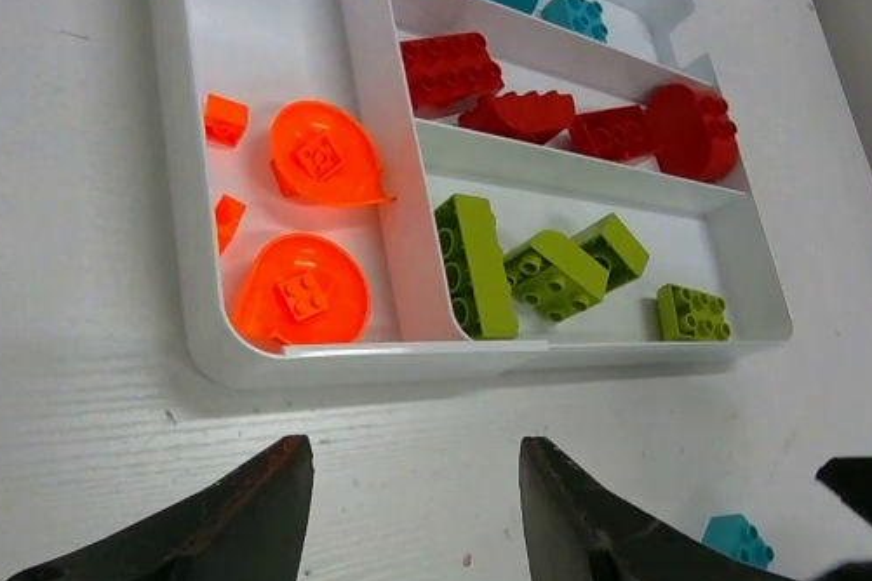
**Question:** Is the gripper lined up with the tray at column 265, row 20 to within 3.5 cm? Answer yes or no.
**Answer:** no

**Question:** Is the gripper going to be short of the tray at column 265, row 20 even after moving 38 cm in the direction it points? Answer yes or no.
**Answer:** no

